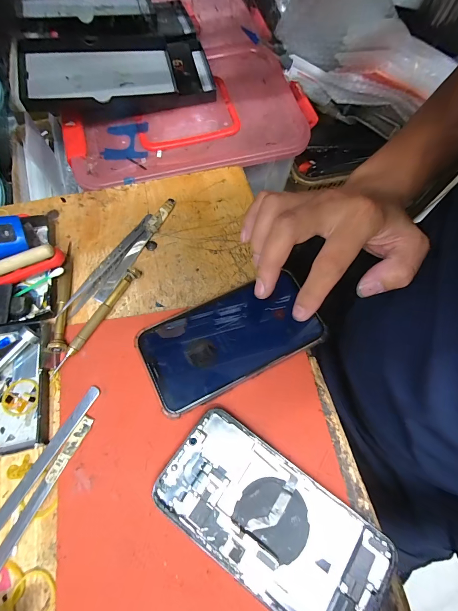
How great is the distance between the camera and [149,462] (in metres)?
0.217

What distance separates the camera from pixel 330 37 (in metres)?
0.435

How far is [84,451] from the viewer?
0.711 ft

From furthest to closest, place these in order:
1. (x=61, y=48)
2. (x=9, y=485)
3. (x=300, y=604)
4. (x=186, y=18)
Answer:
(x=186, y=18), (x=61, y=48), (x=9, y=485), (x=300, y=604)

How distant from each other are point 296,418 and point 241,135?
1.170 ft

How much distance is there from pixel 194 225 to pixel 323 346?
0.233 meters

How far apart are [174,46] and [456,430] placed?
551 mm

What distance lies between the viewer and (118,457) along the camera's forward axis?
8.53 inches

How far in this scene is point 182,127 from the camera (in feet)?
1.258

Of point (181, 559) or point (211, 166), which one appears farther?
point (211, 166)

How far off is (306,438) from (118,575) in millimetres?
155

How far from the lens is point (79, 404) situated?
0.745 feet

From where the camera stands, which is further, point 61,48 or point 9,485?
point 61,48

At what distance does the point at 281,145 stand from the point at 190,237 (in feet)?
0.649

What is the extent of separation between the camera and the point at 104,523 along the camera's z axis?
7.94 inches

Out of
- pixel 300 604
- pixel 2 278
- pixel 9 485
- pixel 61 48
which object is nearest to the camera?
pixel 300 604

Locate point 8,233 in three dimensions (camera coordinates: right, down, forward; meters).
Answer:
(-0.186, -0.061, 0.244)

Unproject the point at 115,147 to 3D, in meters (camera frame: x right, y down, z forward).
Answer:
(-0.148, -0.206, 0.379)

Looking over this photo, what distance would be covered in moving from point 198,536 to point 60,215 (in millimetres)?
308

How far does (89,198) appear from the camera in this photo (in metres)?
0.306

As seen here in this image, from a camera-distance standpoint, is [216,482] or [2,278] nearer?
[216,482]

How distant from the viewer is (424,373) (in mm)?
257

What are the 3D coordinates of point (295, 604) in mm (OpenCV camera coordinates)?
(43, 194, 189)
